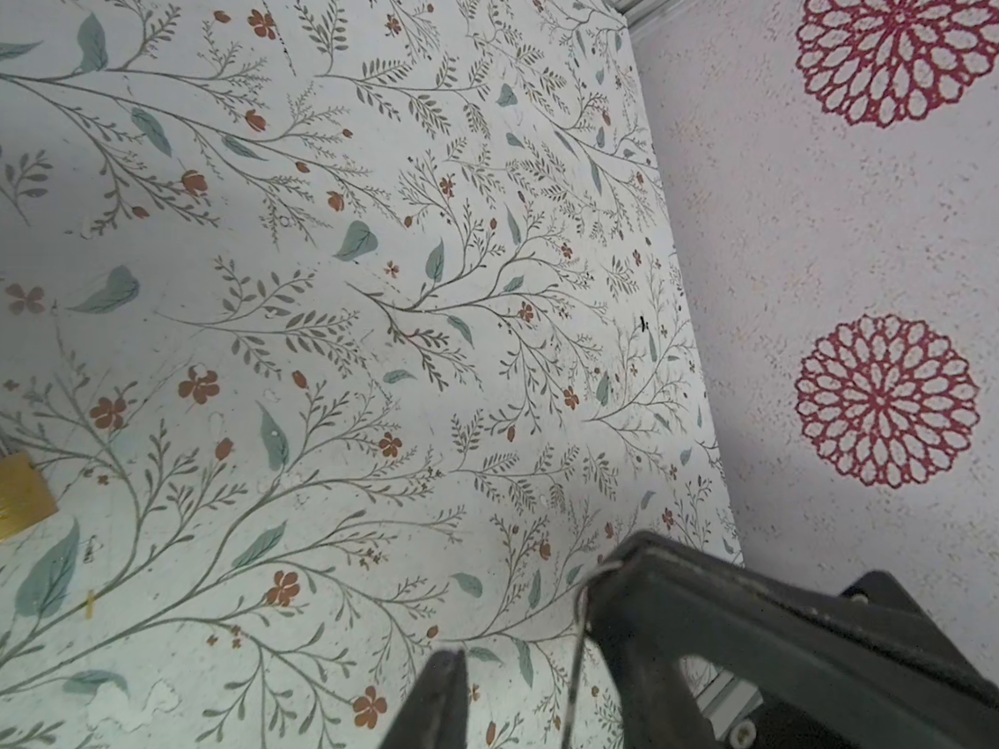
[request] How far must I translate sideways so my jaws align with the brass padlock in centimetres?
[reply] left: 18.6 cm
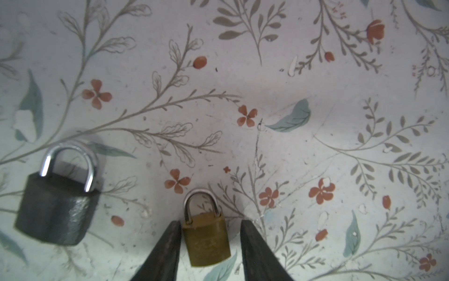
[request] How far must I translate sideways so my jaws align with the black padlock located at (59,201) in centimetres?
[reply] left: 7.6 cm
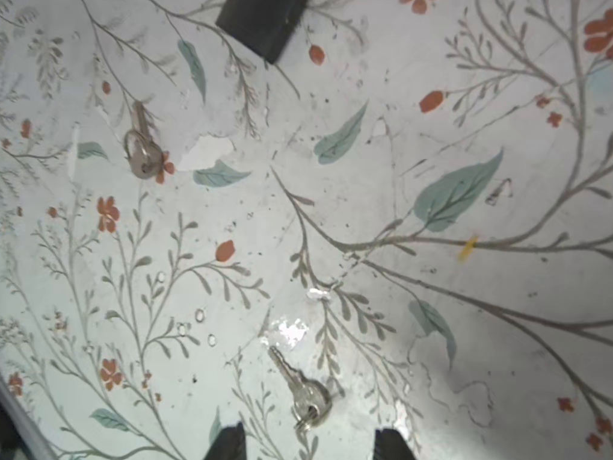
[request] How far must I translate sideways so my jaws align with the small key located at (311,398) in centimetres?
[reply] right: 0.2 cm
